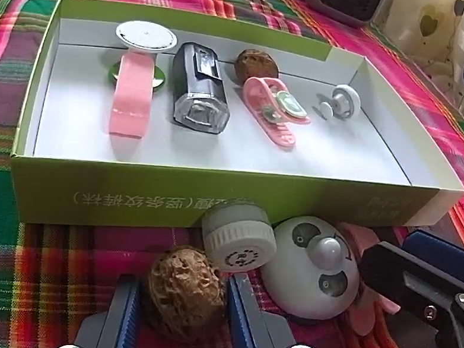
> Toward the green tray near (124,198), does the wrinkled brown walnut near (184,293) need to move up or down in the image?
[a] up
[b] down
a
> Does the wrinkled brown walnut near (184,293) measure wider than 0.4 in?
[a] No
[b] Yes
b
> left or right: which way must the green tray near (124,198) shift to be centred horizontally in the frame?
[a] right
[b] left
a
